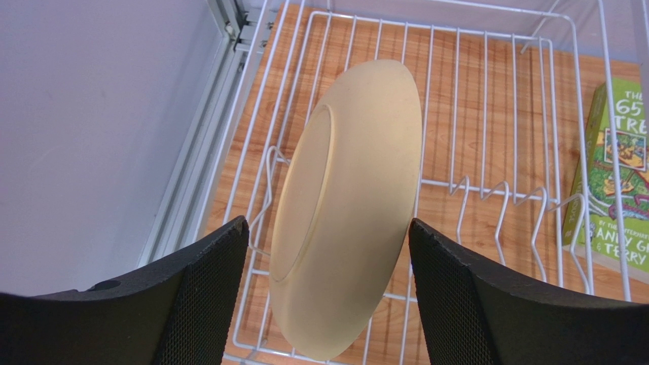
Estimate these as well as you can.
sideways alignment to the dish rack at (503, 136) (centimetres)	18.9 right
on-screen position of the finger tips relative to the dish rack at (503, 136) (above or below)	below
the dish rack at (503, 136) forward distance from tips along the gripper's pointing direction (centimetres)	19.0
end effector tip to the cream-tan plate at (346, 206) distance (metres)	0.024
